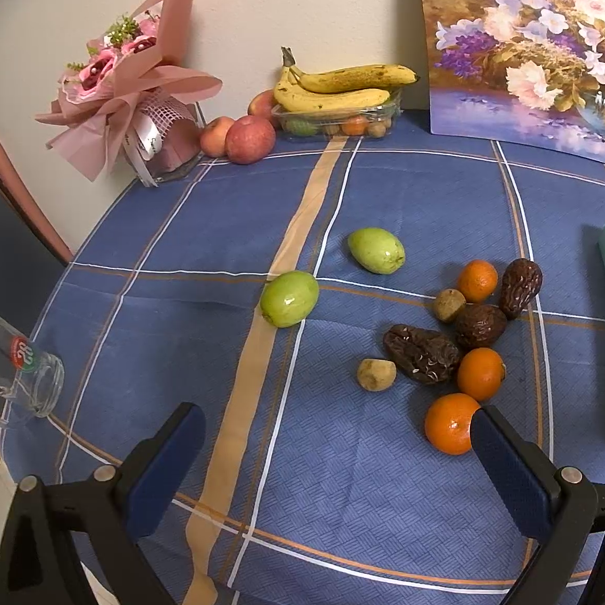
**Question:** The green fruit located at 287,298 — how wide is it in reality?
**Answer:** around 51 mm

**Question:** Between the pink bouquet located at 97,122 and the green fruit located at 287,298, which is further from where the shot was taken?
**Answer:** the pink bouquet

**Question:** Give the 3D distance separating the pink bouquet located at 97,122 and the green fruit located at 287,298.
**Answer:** around 392 mm

